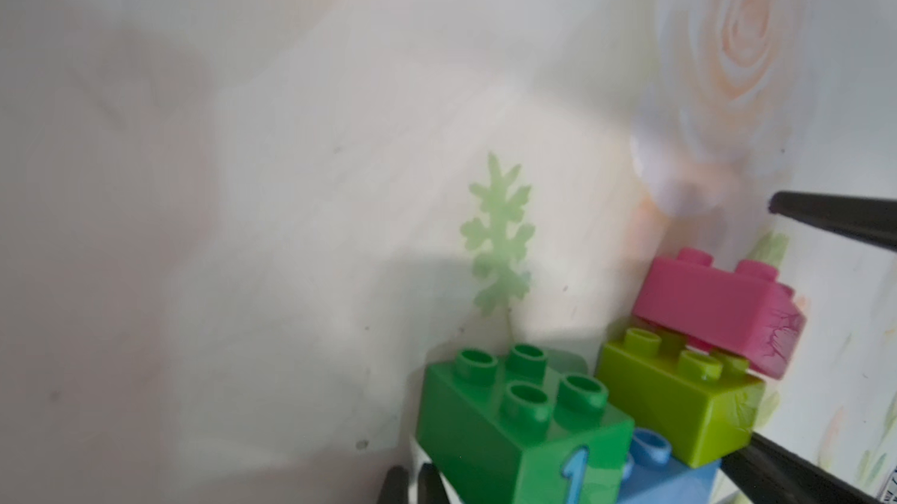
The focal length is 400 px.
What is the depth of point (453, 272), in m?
0.09
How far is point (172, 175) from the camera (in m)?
0.06
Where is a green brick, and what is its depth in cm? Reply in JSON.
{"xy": [689, 394], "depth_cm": 10.4}
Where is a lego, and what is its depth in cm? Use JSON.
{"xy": [522, 431], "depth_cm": 7.3}
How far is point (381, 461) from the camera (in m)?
0.10
